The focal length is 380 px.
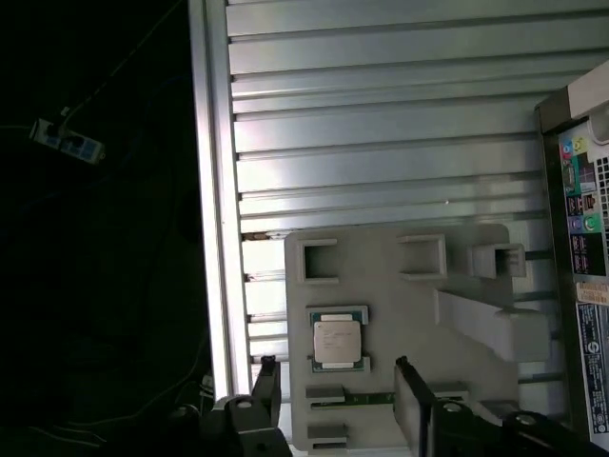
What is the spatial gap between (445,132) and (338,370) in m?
0.252

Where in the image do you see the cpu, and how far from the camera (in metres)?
(337,341), 0.345 metres

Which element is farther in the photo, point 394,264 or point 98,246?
point 98,246

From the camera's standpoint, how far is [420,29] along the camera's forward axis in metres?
0.375

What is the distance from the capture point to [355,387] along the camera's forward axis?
35.7 centimetres

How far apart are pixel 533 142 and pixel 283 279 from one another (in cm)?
28.2

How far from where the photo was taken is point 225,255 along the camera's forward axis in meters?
0.371

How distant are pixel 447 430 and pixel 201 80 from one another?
372 millimetres

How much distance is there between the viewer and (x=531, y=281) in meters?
0.365

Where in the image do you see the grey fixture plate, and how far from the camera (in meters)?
(399, 305), 0.360 meters

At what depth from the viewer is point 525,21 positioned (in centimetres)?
37.2

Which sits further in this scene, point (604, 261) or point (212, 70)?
point (212, 70)

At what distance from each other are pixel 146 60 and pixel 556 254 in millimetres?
1266

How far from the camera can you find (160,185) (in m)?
1.186

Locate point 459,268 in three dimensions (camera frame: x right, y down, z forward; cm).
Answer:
(15.1, 3.2, 36.2)

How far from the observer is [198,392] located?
1.171 metres

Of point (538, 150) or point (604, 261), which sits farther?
point (538, 150)

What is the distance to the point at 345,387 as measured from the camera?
1.170 ft

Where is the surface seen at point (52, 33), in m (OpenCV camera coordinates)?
(-0.810, -0.655, 1.209)
